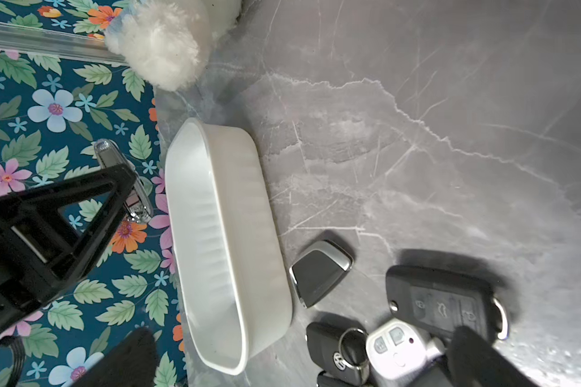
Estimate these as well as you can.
Work out how the tool tip must move in its own frame to touch the white plush bear.
left 10.2 cm; up 7.0 cm; forward 19.1 cm
How far is the small car key seen at (440, 300) in front of your fingers, counting only the direction they point?
about 6.2 cm
Fingertips: closer than 30 cm to the white storage box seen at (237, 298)? (yes/no)
yes
How far do I shift left or right to line up with the small car key seen at (440, 300)?
right 8.4 cm
